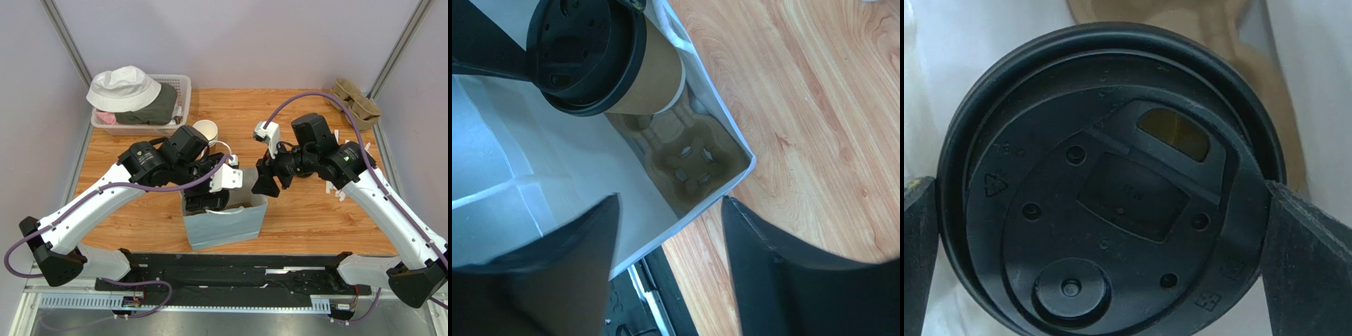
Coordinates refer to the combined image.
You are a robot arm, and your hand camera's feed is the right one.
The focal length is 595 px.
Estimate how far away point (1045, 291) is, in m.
0.142
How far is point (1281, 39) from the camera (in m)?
0.361
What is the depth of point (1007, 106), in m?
0.135
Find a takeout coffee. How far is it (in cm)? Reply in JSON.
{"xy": [1104, 188], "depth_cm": 13.6}
